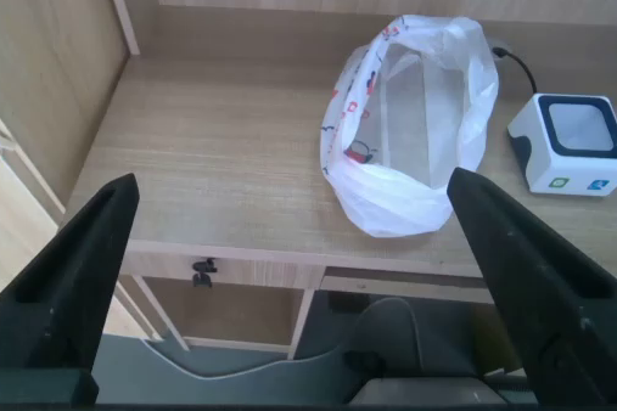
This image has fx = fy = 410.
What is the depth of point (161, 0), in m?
0.720
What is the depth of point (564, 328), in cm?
7.9
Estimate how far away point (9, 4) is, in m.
0.396
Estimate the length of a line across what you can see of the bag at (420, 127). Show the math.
True size: about 19.0 cm
Opposite edges: (329, 106), (484, 142)
Size in pixels = sqrt((484 - 329)^2 + (142 - 106)^2) = 159 px
